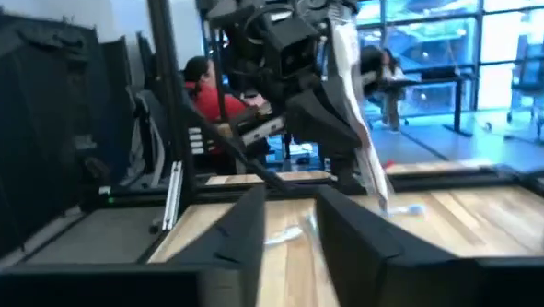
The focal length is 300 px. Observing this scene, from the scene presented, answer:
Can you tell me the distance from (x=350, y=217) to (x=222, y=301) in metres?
0.044

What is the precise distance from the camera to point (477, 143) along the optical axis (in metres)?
3.574

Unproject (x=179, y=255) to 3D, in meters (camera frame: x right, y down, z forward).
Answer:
(-0.019, 0.021, 0.060)

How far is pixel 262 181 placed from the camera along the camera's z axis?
0.751 m

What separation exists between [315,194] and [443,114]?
14.800 ft

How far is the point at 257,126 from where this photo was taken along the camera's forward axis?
1.007 ft

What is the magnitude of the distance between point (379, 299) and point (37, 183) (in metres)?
3.021

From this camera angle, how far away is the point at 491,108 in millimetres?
4379

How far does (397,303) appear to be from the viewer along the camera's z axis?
5.5 centimetres

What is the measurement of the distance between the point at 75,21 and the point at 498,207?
12.028 ft

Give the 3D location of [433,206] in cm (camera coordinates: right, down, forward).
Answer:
(31.4, 10.2, 58.7)

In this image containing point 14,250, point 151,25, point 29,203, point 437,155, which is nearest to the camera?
point 151,25

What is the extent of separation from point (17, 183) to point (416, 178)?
8.862 feet

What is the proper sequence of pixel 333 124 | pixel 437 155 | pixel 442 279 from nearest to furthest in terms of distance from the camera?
pixel 442 279, pixel 333 124, pixel 437 155

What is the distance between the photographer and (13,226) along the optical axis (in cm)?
214.1

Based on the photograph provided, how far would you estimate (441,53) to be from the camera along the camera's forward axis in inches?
171.20

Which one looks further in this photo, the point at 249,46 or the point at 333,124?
the point at 249,46

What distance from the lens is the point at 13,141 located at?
2184 mm

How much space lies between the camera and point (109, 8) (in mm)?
3333

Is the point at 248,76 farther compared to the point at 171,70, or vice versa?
the point at 171,70

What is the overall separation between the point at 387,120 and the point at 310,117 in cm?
433.1

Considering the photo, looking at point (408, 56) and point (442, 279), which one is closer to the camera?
point (442, 279)

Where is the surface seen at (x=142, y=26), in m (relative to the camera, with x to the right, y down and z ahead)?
(-1.583, -1.551, 3.593)
